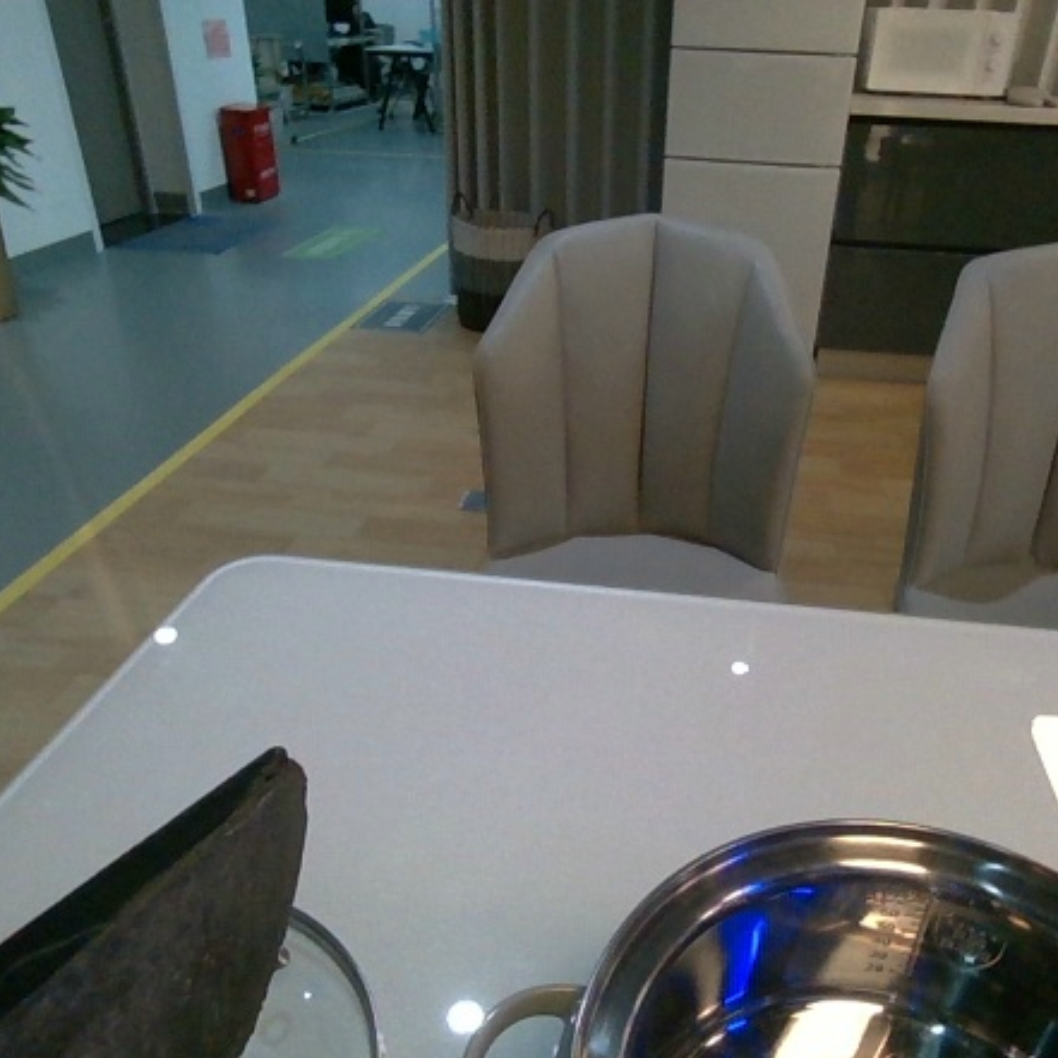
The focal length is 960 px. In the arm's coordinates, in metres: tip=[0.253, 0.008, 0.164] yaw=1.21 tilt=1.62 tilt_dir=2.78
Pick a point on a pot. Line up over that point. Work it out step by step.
Pot: at (840, 982)
Spot straight below the gripper: below the image
Gap right in the image ≈ 0.095 m
Gap up in the image ≈ 0.193 m
Image right, in the arm's axes = (cos(yaw), sin(yaw)) = (cos(1.21), sin(1.21)) = (0.353, 0.936)
Image up, in the arm's axes = (-sin(yaw), cos(yaw)) = (-0.936, 0.353)
Move = gap right × image right + gap up × image up = 0.095 × (0.353, 0.936) + 0.193 × (-0.936, 0.353) = (-0.147, 0.157) m
Target = tip + move = (0.253, 0.008) + (-0.147, 0.157) = (0.106, 0.165) m
Distance to move = √((-0.147)² + 0.157²) = 0.215 m
Lined up already (within 0.02 m)? 0.215 ≥ 0.02, so no
